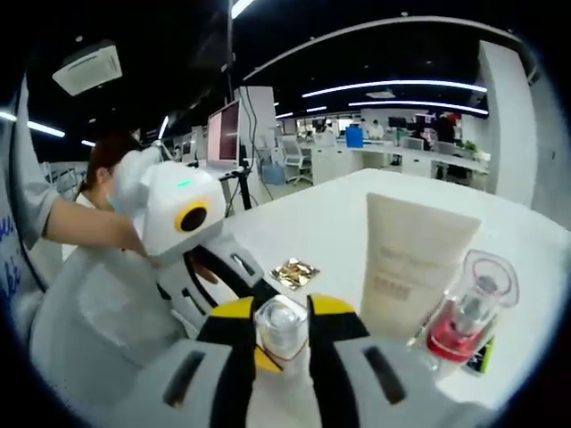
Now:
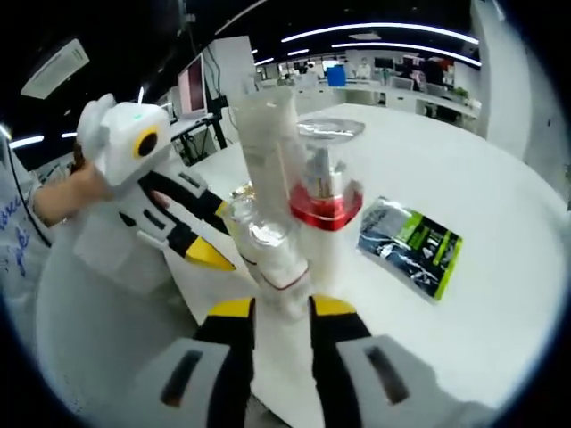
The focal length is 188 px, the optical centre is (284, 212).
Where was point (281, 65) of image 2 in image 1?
[299, 121]
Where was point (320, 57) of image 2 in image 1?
[337, 115]
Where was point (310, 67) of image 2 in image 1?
[329, 126]
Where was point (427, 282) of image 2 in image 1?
[475, 360]
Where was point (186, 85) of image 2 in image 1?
[217, 129]
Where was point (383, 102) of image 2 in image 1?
[396, 164]
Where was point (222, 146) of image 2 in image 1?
[247, 206]
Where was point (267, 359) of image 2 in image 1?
out of view
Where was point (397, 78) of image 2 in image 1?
[409, 139]
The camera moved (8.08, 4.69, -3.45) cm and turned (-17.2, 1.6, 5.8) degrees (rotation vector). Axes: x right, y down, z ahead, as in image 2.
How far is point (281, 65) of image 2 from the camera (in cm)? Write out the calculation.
Match in image 1: (299, 121)
Lens distortion: too large to triangulate
Estimated depth: about 412.7 cm
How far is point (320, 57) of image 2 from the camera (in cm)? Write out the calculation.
Match in image 1: (337, 115)
Lens distortion: too large to triangulate
Estimated depth: about 375.2 cm
